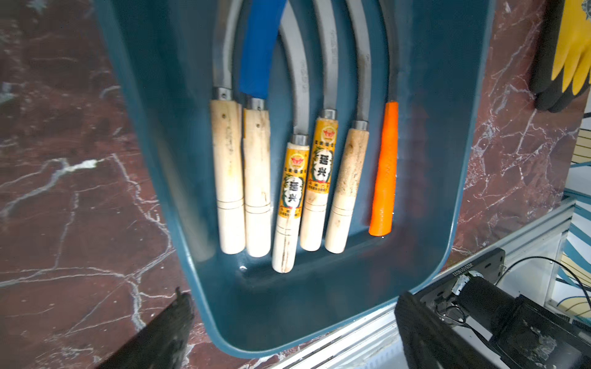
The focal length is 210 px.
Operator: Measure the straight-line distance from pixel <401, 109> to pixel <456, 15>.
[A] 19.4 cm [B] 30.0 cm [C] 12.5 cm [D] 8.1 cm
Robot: D
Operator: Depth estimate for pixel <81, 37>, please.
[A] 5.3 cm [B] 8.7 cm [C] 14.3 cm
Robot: C
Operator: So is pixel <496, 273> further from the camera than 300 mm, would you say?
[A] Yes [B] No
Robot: A
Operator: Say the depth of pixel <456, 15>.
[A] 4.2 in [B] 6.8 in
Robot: B
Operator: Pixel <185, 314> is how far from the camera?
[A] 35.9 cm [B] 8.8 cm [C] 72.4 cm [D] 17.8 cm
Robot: B
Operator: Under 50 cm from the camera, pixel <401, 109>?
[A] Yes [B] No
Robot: A
